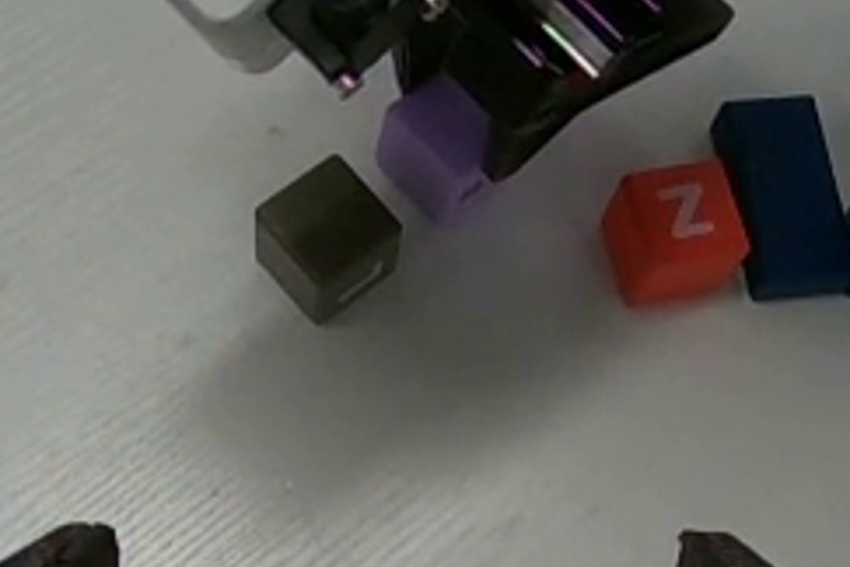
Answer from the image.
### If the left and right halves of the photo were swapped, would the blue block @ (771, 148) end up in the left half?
Yes.

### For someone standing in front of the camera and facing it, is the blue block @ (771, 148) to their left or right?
Left.

